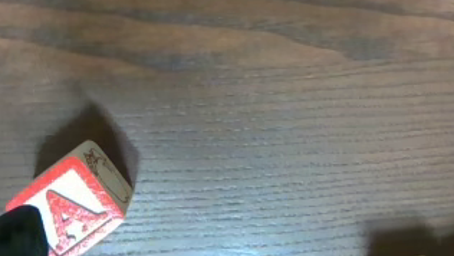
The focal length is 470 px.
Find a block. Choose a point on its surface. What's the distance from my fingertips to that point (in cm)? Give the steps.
Where the fingertips would meet: pixel (263, 233), depth ≈ 9.5 cm
Block: pixel (71, 204), depth ≈ 16.1 cm
Ahead = object depth − fingertip depth = 16.1 − 9.5 = 6.6 cm
Right of the fingertips ≈ -6.7 cm
Down from the fingertips ≈ 1.4 cm
Straight-line distance = √(ahead² + right² + down²) = √(6.6² + (-6.7)² + 1.4²) = 9.5 cm
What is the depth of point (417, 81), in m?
0.215
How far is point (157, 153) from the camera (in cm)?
19.6
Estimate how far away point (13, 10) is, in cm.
18.4
